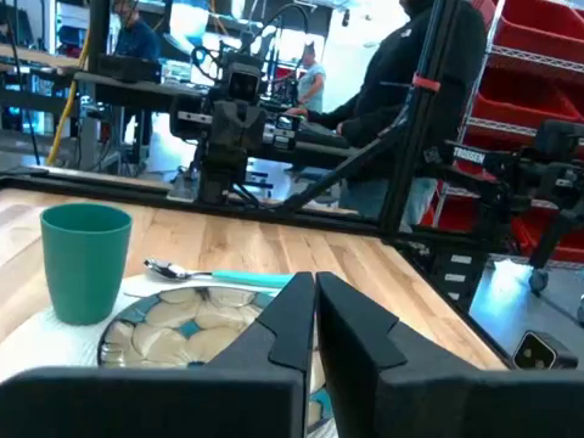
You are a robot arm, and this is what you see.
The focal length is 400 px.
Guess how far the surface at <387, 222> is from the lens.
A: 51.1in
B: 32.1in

B: 32.1in

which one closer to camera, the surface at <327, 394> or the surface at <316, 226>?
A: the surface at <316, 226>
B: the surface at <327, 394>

B: the surface at <327, 394>

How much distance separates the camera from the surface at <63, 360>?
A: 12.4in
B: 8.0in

A: 12.4in

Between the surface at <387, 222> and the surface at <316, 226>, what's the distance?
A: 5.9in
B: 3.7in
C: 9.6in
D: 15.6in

A: 5.9in

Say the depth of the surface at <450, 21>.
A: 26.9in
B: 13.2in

A: 26.9in

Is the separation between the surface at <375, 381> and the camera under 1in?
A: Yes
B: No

B: No

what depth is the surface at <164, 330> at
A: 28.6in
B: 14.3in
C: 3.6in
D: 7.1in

B: 14.3in

